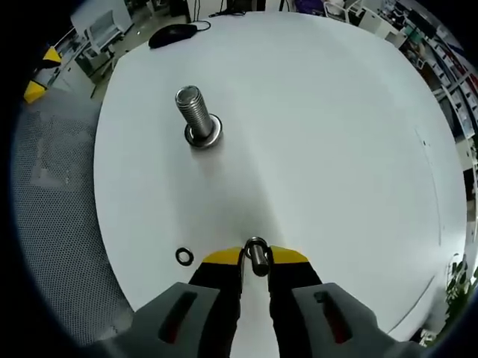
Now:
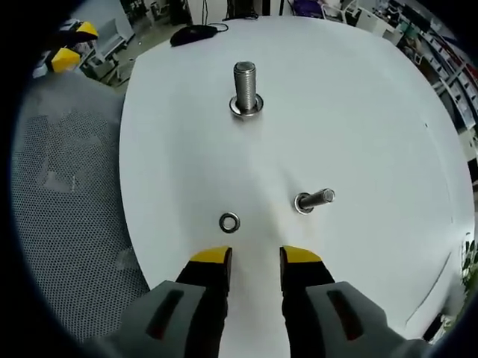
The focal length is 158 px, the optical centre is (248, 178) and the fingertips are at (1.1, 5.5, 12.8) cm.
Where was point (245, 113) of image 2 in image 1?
[200, 142]
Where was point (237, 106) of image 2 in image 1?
[192, 134]
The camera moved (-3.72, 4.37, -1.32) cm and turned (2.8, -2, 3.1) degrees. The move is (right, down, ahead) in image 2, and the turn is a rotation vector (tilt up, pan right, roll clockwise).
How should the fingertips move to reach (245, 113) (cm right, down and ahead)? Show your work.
Match in image 1: (200, 142)
Lens distortion: small
Corrected for the turn = (200, 142) rotated by (-2.8, 2, -3.1) degrees = (205, 153)
Parallax in x = 205 - 245 = -40 px
Pixels from centre = 205 - 248 = -43 px
Depth = (focal length * move right - pixels from centre * move ahead) / parallax = (158 * (-3.72) - (-43) * (-1.32)) / (-40) = (-587.76 - 56.76) / (-40) = -644.52 / (-40) = 16.1 cm
Right of the camera ≈ -0.3 cm
Down from the camera ≈ -7.1 cm
From the fingertips = (right, down, depth) - fingertips = (-0.3, -7.1, 16.1) - (1.1, 5.5, 12.8) = (-1.4, -12.6, 3.3) cm
Would closing now pinch that exact spot? no
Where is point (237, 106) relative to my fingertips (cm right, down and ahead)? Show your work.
Match in image 1: (192, 134)
Lens distortion: small
Corrected for the turn = (192, 134) rotated by (-2.8, 2, -3.1) degrees = (197, 146)
Parallax in x = 197 - 237 = -40 px
Pixels from centre = 197 - 248 = -51 px
Depth = (focal length * move right - pixels from centre * move ahead) / parallax = (158 * (-3.72) - (-51) * (-1.32)) / (-40) = (-587.76 - 67.32) / (-40) = -655.08 / (-40) = 16.4 cm
Right of the camera ≈ -1.2 cm
Down from the camera ≈ -8.2 cm
From the fingertips = (right, down, depth) - fingertips = (-1.2, -8.2, 16.4) - (1.1, 5.5, 12.8) = (-2.3, -13.7, 3.6) cm
Would closing now pinch that exact spot? no
